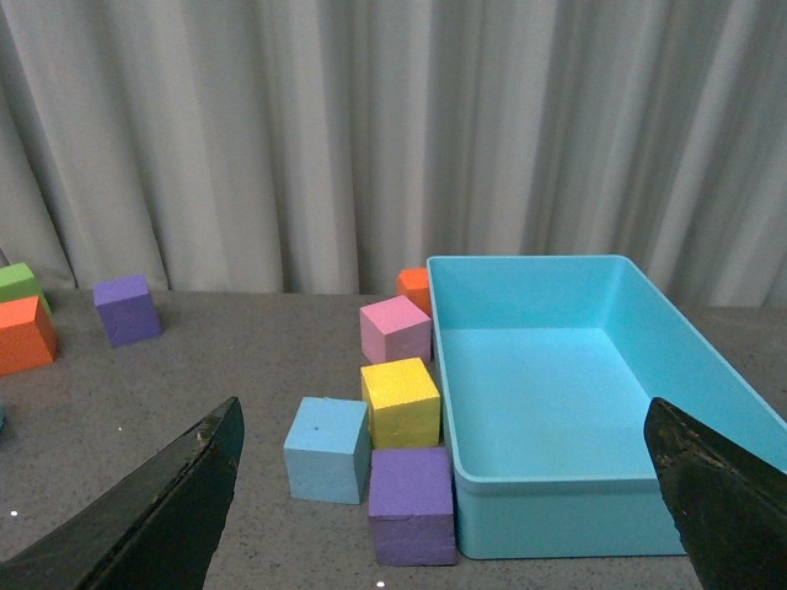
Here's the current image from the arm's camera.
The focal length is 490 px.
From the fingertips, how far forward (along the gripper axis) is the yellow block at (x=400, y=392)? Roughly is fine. Approximately 26 centimetres
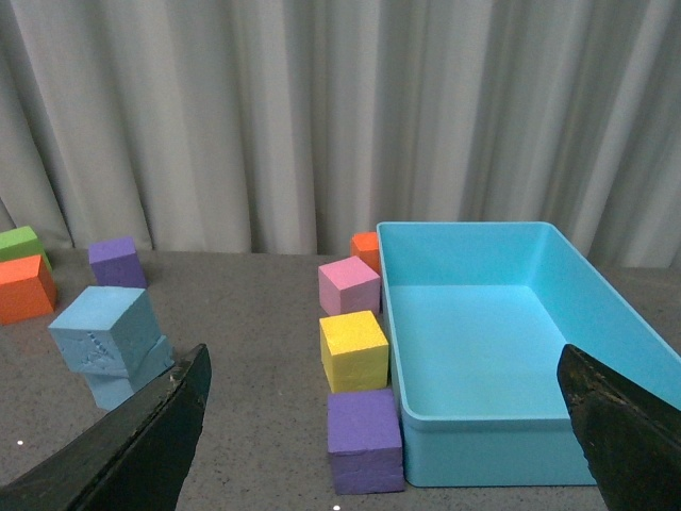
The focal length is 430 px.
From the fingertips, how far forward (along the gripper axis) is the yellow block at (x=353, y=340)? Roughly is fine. Approximately 26 centimetres
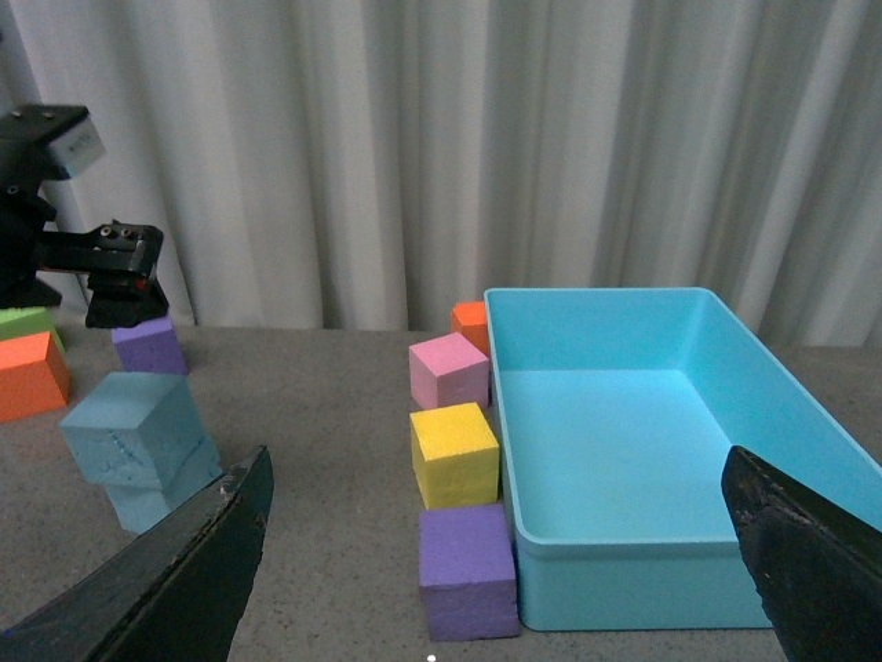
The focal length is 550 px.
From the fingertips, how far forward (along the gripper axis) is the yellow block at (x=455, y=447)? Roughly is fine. Approximately 25 centimetres
